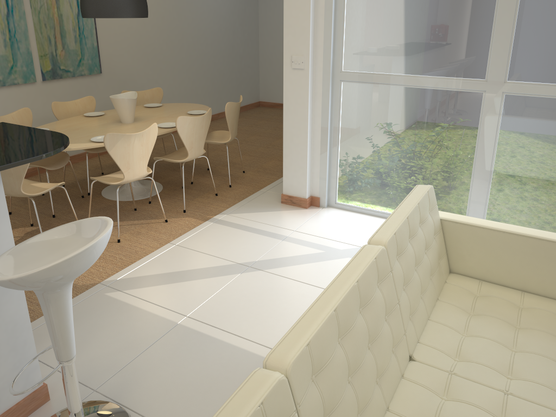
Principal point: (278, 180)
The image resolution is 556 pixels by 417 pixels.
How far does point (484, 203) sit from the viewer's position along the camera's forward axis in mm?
3861

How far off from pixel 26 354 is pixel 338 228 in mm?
2593

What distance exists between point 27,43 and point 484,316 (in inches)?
201

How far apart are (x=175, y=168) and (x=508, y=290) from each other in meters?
4.13

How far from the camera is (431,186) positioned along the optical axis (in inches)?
96.0

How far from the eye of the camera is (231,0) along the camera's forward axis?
8111 mm

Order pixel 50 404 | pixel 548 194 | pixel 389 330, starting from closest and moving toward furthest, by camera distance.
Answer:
pixel 389 330
pixel 50 404
pixel 548 194

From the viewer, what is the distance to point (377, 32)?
391 centimetres

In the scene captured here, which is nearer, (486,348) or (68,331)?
(68,331)

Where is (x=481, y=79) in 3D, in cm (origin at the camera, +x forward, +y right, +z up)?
(361, 153, 76)

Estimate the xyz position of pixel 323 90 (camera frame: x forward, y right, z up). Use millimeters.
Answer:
(4213, 402, 786)

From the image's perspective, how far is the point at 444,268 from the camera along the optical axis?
2.48 meters

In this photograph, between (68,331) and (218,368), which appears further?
(218,368)

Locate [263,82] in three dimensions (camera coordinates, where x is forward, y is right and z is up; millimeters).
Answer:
(9259, -277, 1885)

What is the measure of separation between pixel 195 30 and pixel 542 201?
5596 mm

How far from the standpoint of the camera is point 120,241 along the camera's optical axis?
390 cm

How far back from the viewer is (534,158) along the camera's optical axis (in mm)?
3595

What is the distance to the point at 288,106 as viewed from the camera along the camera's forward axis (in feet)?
14.2

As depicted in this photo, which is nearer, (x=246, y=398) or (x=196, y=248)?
(x=246, y=398)

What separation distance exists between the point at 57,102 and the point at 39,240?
342cm

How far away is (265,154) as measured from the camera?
628cm

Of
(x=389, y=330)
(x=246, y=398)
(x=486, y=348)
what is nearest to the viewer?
(x=246, y=398)

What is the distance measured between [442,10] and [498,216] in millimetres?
1670
